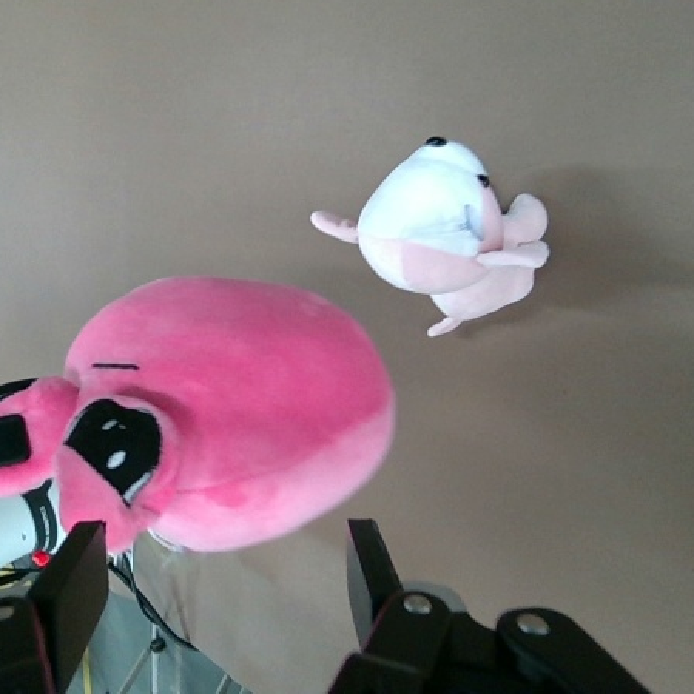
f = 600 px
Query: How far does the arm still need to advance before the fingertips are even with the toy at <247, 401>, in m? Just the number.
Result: 0.083
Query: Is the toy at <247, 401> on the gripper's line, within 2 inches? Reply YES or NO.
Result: YES
